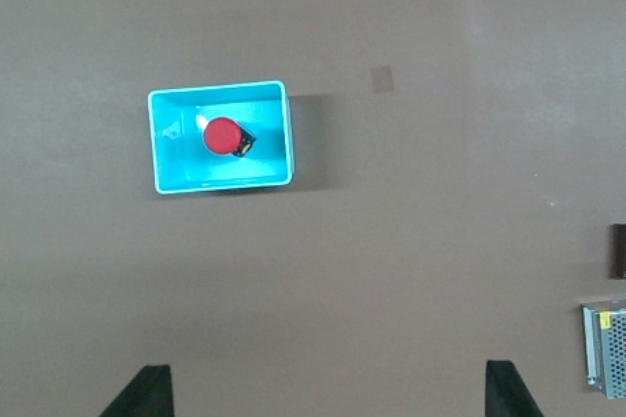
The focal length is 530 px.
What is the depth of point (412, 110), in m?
0.619
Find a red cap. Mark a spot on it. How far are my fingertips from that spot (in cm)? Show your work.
Where the fingertips would meet: pixel (332, 375), depth ≈ 16.4 cm
Red cap: pixel (222, 135), depth ≈ 54.3 cm
Forward = object depth - fingertip depth = 54.3 - 16.4 = 37.9 cm
Right of the fingertips ≈ -13.6 cm
Down from the fingertips ≈ -10.3 cm
Total distance = √(forward² + right² + down²) = √(37.9² + (-13.6)² + (-10.3)²) = 41.6 cm
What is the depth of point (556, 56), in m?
0.616
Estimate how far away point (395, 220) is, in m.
0.622
